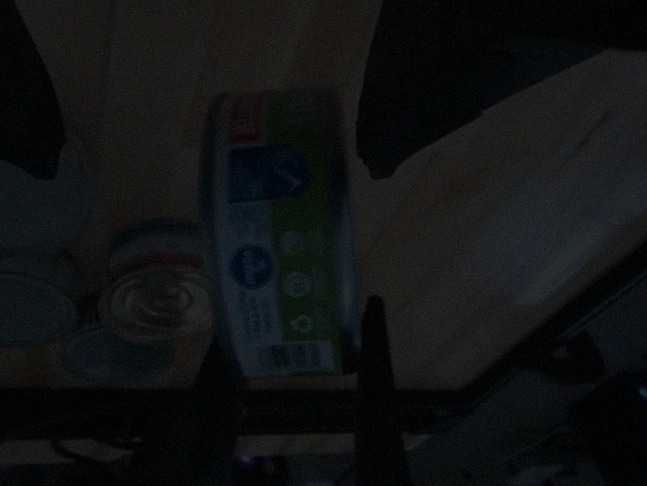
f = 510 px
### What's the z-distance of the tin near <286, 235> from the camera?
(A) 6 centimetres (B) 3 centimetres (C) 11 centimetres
(C) 11 centimetres

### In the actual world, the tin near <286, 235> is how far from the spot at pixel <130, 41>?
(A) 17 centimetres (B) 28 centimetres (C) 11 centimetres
(A) 17 centimetres

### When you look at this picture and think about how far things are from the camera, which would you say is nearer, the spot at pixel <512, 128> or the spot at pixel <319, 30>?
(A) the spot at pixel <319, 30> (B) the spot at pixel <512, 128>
(A) the spot at pixel <319, 30>

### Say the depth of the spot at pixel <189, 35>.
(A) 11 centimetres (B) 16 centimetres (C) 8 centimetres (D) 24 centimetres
(D) 24 centimetres

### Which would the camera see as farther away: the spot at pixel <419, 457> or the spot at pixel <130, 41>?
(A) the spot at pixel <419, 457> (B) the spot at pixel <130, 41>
(A) the spot at pixel <419, 457>

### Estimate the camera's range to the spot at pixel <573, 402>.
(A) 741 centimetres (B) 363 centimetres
(B) 363 centimetres

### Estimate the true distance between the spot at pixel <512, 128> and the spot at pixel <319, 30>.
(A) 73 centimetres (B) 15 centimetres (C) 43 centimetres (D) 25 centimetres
(B) 15 centimetres

